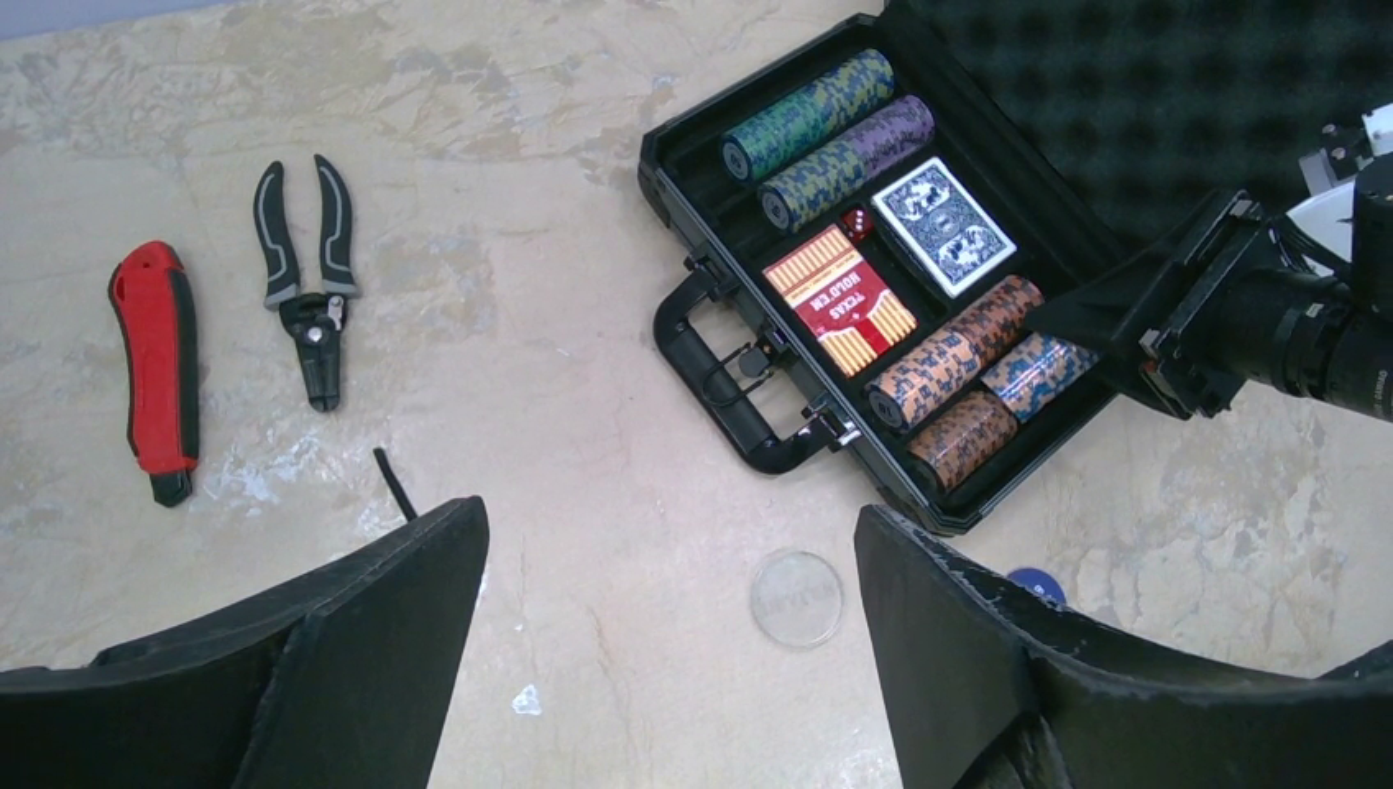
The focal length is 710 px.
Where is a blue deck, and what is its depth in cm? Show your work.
Location: (942, 227)
Endpoints: (899, 179), (985, 276)
Span in pixels = √((985 - 899)² + (276 - 179)²) = 130 px
Real span ≈ 9.2 cm
Depth = focal length · real span / span in pixels = 710 · 9.2 / 130 = 50.2 cm
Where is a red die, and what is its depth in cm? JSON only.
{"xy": [853, 224], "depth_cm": 49.5}
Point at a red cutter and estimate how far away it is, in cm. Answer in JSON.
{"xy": [156, 369], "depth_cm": 41.4}
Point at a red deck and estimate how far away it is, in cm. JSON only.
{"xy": [838, 298], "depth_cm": 47.4}
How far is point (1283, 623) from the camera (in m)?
0.49
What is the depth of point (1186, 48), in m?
0.43
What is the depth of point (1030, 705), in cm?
7.0
